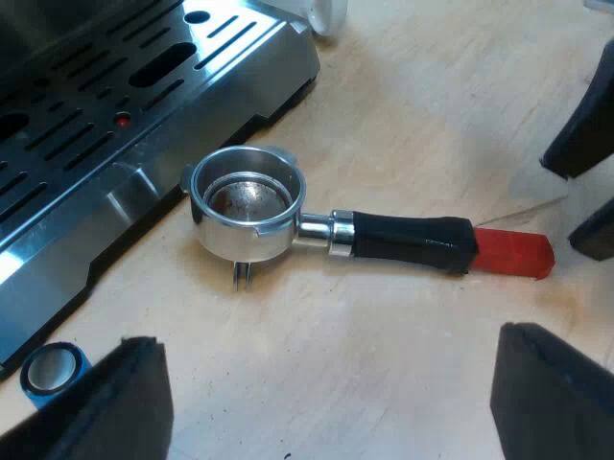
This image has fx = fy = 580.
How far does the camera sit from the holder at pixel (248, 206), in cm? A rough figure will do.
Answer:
32cm
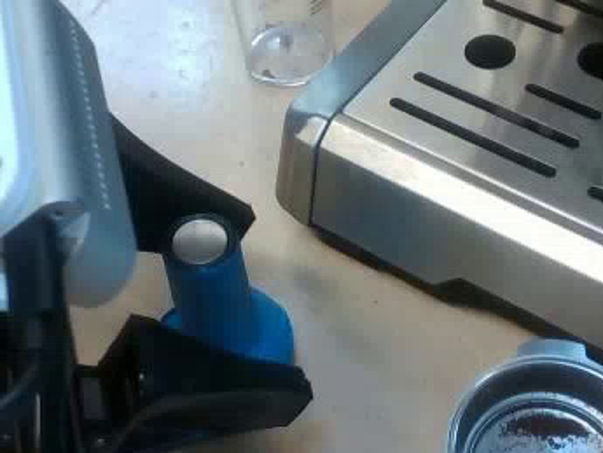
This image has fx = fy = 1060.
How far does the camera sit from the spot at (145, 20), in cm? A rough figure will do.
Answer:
52cm
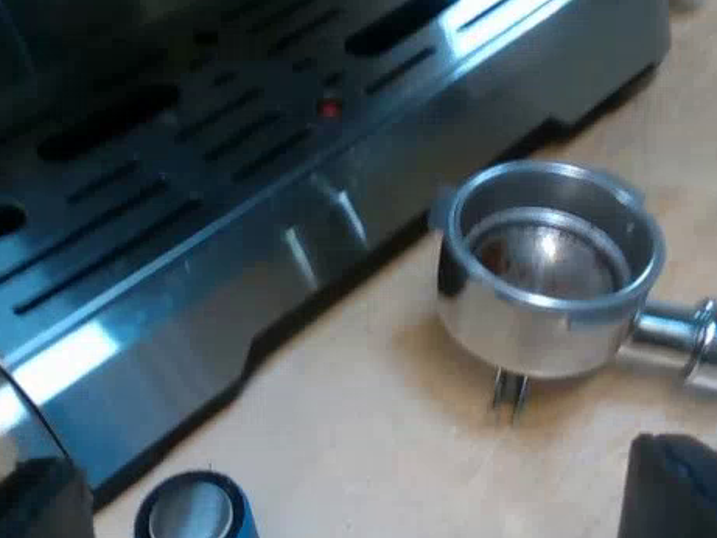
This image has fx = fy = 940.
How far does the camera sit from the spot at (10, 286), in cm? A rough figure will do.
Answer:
27cm
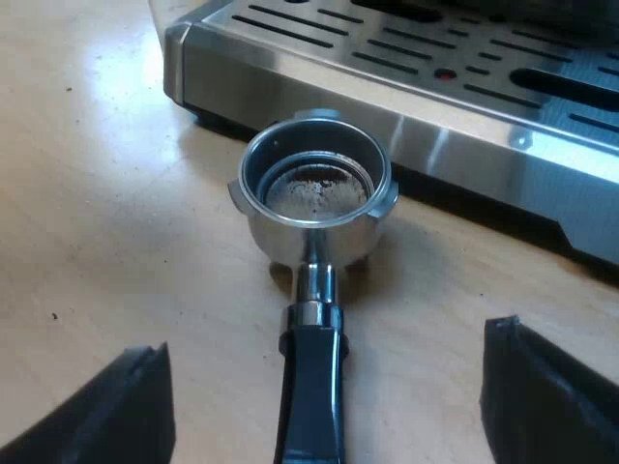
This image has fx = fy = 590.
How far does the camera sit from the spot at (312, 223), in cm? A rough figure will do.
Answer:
21cm
